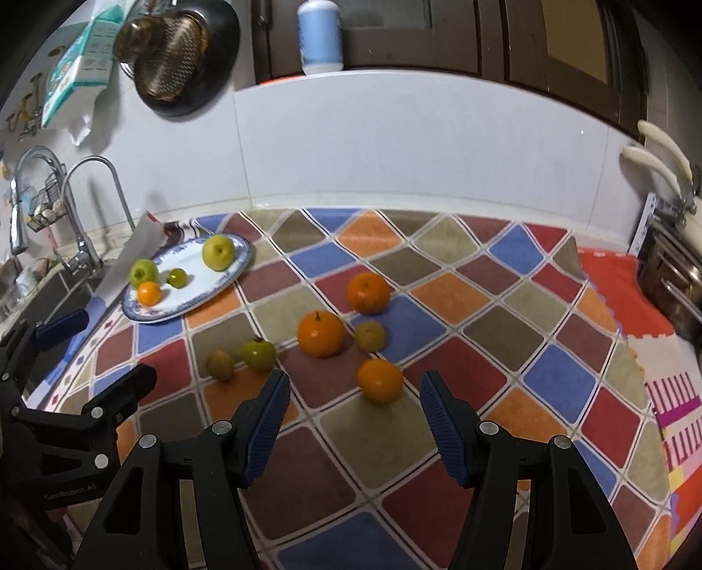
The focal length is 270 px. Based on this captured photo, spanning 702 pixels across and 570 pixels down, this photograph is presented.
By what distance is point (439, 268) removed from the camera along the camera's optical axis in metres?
0.328

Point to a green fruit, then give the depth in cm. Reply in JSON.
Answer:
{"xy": [258, 354], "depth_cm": 21.0}

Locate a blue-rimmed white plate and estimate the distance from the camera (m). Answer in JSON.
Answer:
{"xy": [197, 287], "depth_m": 0.318}

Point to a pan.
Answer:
[184,57]

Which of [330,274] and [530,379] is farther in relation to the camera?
[330,274]

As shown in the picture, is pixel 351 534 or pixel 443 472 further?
pixel 443 472

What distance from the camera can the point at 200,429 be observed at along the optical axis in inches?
6.87

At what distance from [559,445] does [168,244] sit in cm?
59.5

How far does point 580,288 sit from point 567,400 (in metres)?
0.197

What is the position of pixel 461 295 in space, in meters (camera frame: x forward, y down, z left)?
(0.287, -0.006, -0.119)

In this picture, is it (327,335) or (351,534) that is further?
(327,335)

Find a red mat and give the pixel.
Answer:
(614,280)

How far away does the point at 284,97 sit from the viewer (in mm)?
295

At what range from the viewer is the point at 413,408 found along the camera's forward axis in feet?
0.627

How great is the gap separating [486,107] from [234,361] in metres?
0.434

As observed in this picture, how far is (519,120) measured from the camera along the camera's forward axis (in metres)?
0.263

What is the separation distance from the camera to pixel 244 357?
213 mm

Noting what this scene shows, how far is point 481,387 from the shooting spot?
198mm

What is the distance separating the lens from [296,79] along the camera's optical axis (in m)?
0.275

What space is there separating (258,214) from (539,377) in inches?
17.10

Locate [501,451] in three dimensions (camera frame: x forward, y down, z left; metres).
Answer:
(0.061, 0.043, -0.042)
